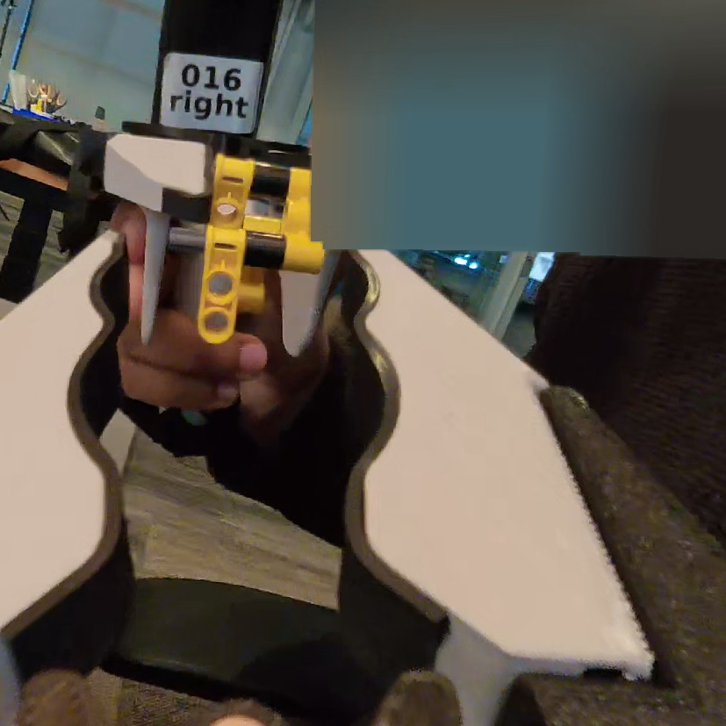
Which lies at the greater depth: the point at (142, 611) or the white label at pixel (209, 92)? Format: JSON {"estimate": "point at (142, 611)"}
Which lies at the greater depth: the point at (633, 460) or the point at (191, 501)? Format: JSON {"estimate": "point at (191, 501)"}
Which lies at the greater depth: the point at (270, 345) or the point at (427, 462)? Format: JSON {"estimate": "point at (270, 345)"}
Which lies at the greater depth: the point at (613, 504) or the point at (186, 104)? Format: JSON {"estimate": "point at (186, 104)"}
